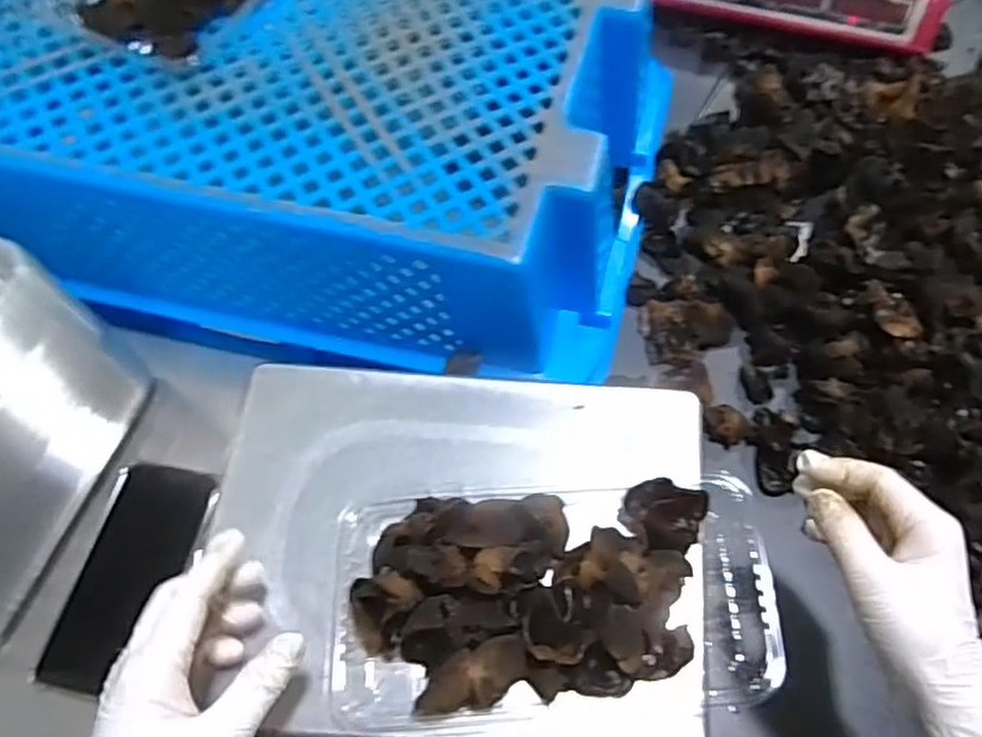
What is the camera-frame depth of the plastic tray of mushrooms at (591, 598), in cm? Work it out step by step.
Edges: (344, 615), (775, 592)
Real size across the line of sight ≈ 23.5 cm
Apparent size = sqrt((775 - 344)^2 + (615 - 592)^2) = 432 px
Focal length ≈ 710 px
Distance from the camera = focal length * real size / apparent size = 710 * 23.5 / 432 = 38.6 cm
